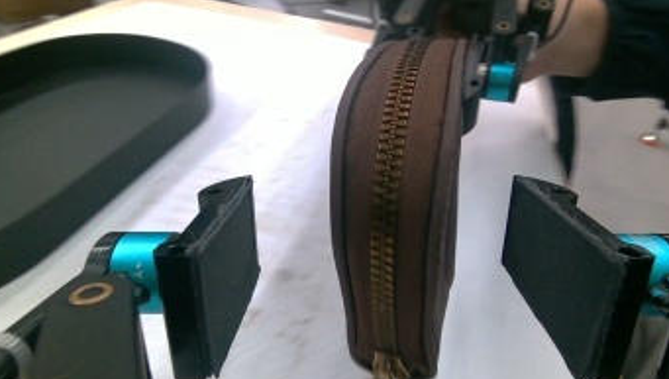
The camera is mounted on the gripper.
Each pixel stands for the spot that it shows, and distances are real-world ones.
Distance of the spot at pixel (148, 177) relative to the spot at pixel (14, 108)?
0.139m

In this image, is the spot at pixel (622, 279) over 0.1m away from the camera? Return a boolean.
false

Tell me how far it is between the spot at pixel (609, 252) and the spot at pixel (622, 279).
0.005m

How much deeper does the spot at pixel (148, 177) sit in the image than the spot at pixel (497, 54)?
0.087m

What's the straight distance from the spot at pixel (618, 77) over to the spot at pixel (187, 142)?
0.319m

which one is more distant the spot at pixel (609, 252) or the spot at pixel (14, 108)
the spot at pixel (14, 108)

